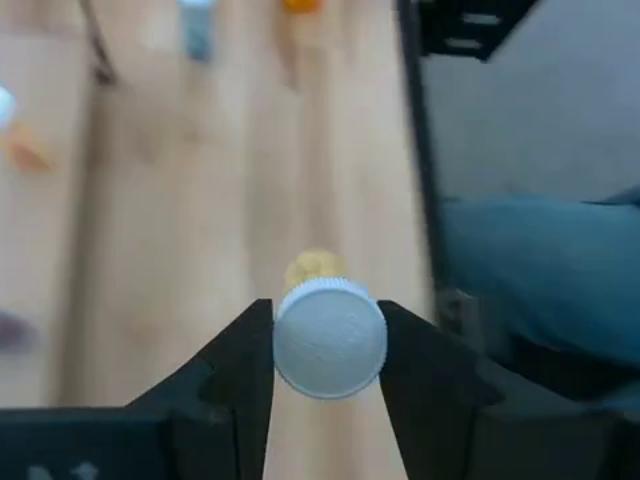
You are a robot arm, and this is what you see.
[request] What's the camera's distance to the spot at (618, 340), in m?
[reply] I'd say 0.559 m.
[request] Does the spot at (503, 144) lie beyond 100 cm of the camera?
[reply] yes
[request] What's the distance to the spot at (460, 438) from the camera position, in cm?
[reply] About 6.5 cm.
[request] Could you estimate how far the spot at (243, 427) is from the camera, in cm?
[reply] 6.8 cm, roughly.
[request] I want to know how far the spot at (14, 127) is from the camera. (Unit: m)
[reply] I'd say 0.251 m.
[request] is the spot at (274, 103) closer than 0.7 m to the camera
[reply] yes
